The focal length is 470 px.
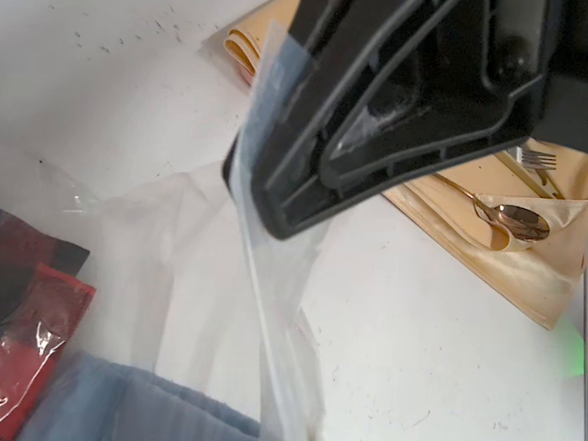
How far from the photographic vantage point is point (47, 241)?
0.28m

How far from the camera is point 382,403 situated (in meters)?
0.33

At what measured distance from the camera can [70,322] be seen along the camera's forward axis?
26.6cm

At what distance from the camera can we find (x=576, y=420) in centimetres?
37.5

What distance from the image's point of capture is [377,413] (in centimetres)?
32.4

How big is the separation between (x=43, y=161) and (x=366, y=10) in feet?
1.01

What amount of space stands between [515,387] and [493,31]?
1.126 ft

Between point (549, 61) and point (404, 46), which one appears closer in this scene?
point (404, 46)

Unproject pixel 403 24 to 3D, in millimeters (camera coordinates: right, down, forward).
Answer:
(20, -33, 85)

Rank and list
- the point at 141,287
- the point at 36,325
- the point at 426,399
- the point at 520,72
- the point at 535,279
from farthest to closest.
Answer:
the point at 535,279 → the point at 426,399 → the point at 141,287 → the point at 36,325 → the point at 520,72

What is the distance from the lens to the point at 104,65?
15.39 inches

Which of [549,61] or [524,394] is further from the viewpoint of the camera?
[524,394]

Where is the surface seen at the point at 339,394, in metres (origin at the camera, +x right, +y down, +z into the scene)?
(0.032, 0.110, 0.322)

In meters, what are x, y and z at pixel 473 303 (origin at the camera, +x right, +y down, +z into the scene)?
(0.153, 0.066, 0.400)

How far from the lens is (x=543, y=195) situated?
493mm

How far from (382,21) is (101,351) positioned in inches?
10.22

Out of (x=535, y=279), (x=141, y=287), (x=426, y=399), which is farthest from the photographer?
(x=535, y=279)

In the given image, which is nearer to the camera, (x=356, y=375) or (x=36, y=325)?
(x=36, y=325)

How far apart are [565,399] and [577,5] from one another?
0.37 meters

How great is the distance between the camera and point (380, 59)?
0.09 m

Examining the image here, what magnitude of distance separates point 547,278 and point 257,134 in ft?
1.39

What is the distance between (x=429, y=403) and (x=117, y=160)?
28.0cm

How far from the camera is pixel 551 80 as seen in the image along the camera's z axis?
10.8cm
